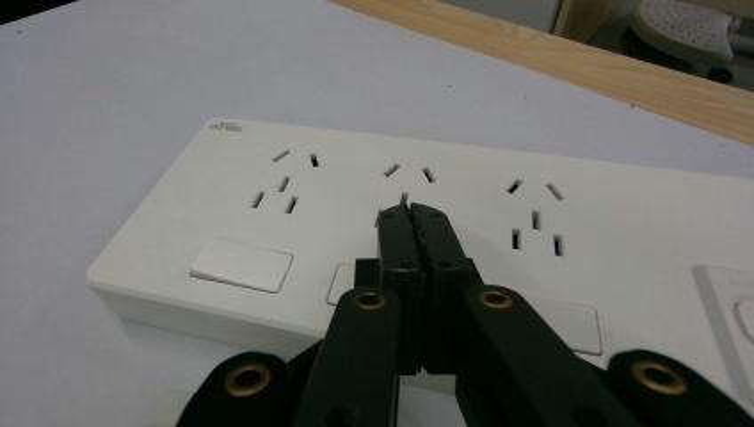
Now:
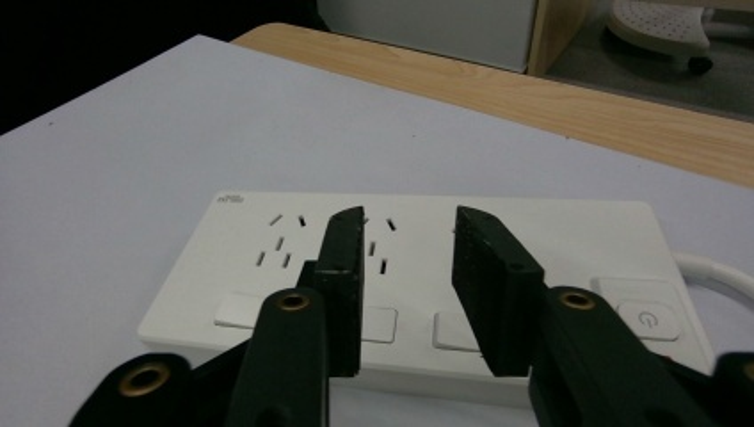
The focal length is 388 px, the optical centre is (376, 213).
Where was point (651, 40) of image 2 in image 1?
[674, 45]
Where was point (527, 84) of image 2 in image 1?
[575, 50]
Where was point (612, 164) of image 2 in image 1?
[687, 140]
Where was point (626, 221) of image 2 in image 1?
[733, 200]
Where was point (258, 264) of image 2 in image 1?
[254, 206]
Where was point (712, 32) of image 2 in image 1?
[736, 45]
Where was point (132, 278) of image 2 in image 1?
[94, 213]
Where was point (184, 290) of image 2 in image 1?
[154, 229]
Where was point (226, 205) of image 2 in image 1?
[220, 133]
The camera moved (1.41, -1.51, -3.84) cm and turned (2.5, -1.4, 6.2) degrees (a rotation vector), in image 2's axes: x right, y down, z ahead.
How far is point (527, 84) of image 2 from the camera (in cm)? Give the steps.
Match in image 1: (575, 50)
Lens distortion: small
Corrected for the turn = (575, 50) rotated by (-2.5, 1.4, -6.2) degrees = (565, 47)
Shift in x = 565 - 527 = 38 px
Pixels from centre = 565 - 376 = 189 px
Depth = (focal length * move right - pixels from centre * move ahead) / shift = (388 * 1.41 - 189 * (-3.84)) / 38 = (547.08 - (-725.76)) / 38 = 1272.84 / 38 = 33.5 cm
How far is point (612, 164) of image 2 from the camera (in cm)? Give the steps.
Match in image 1: (687, 140)
Lens distortion: small
Corrected for the turn = (687, 140) rotated by (-2.5, 1.4, -6.2) degrees = (691, 122)
Shift in x = 691 - 612 = 79 px
Pixels from centre = 691 - 376 = 315 px
Depth = (focal length * move right - pixels from centre * move ahead) / shift = (388 * 1.41 - 315 * (-3.84)) / 79 = (547.08 - (-1209.6)) / 79 = 1756.68 / 79 = 22.2 cm
